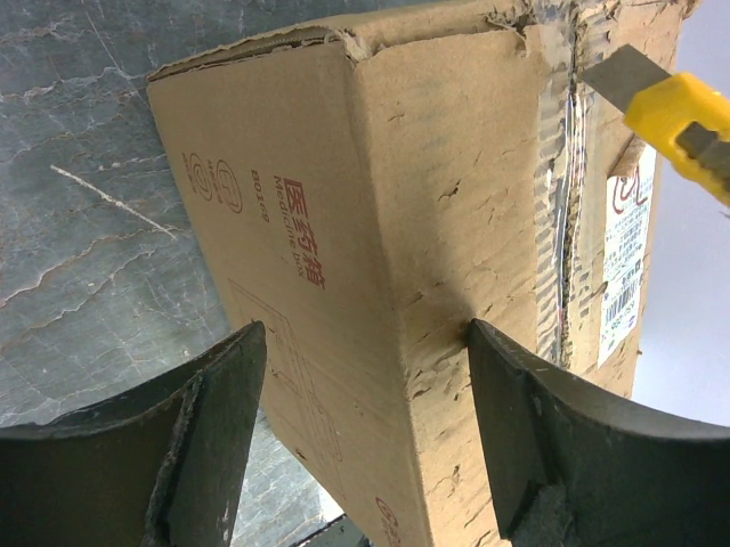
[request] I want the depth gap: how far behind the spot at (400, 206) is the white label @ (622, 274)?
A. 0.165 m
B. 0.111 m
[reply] B.
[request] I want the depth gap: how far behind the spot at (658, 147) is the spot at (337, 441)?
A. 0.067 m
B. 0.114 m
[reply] A.
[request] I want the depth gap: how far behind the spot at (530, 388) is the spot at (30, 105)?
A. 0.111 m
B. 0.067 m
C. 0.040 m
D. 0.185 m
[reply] A.
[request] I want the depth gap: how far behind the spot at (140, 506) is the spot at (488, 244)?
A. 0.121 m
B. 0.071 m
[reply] B.
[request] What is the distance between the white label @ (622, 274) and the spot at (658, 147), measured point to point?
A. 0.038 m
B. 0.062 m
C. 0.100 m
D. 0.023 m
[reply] C.
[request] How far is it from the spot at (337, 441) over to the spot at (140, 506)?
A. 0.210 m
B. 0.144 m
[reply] B.
